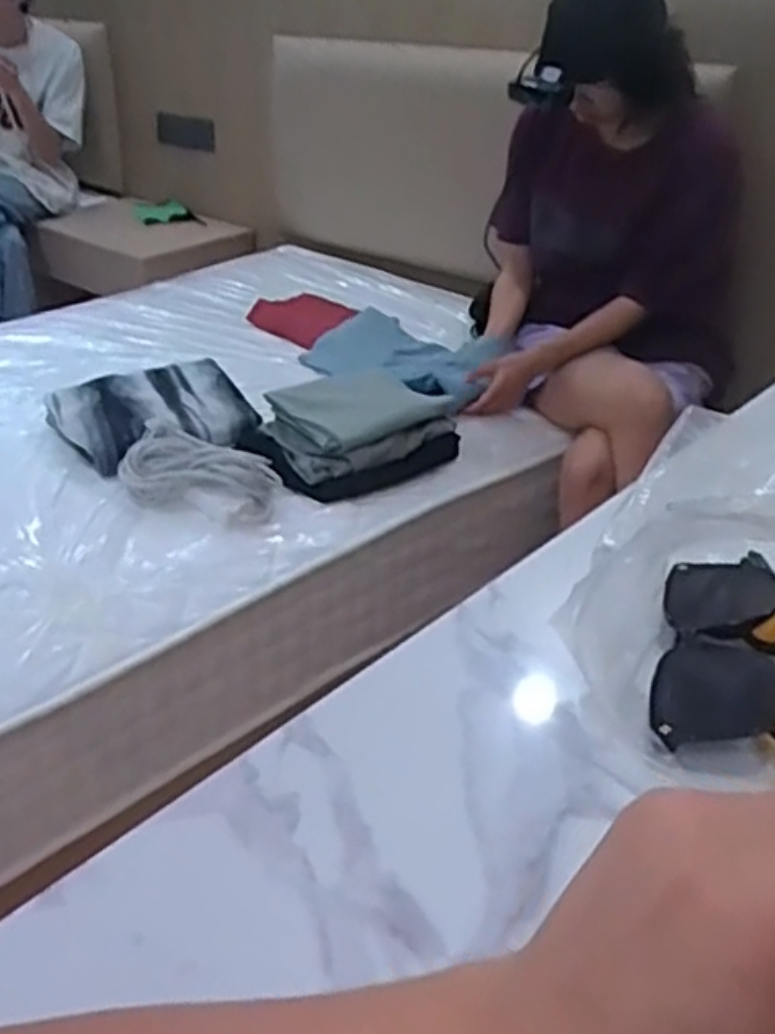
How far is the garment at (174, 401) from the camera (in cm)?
160.0
